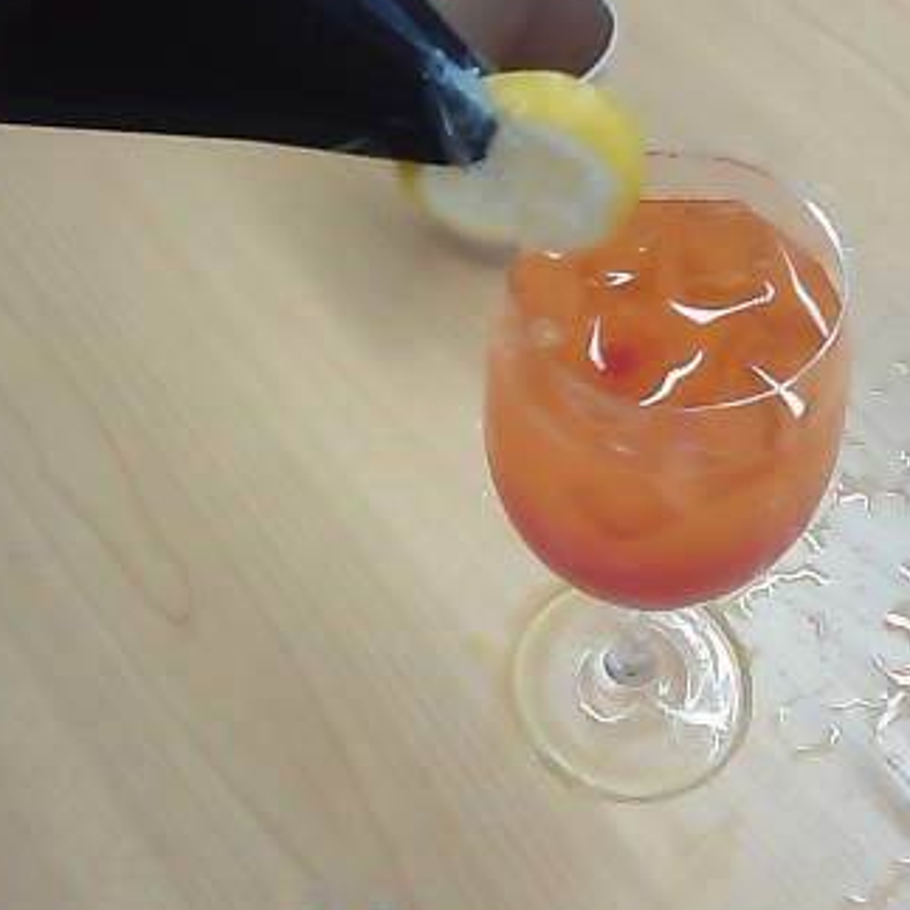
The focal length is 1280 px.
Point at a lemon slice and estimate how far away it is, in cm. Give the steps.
Location: (556, 184)
Opposite edges: (470, 239), (607, 93)
Size in the image = sqrt((607 - 470)^2 + (239 - 93)^2) = 200 px
Physical size: about 3.6 cm
Depth = focal length * physical size / size in the image = 1280 * 3.6 / 200 = 23.0 cm
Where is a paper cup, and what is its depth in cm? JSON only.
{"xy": [525, 12], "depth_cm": 47.1}
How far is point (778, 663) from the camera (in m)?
0.409
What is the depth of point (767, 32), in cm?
56.8
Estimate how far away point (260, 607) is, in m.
0.429
